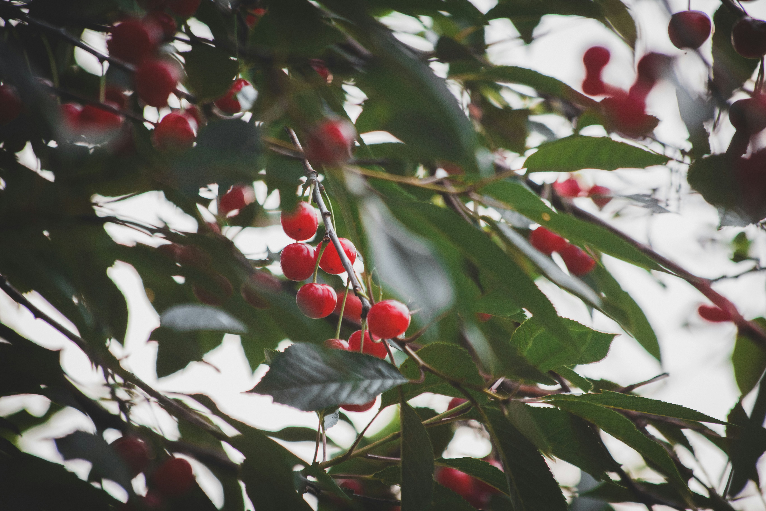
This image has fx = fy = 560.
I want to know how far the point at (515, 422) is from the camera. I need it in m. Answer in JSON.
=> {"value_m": 0.251}
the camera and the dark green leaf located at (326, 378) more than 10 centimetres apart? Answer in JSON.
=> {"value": true}
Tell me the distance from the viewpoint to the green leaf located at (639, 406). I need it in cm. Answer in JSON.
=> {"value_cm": 25.1}
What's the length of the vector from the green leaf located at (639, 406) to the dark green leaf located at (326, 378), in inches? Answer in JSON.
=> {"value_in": 5.5}
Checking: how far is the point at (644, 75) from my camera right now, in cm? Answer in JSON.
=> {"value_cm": 37.0}
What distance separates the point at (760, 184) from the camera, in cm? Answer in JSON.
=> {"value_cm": 28.0}
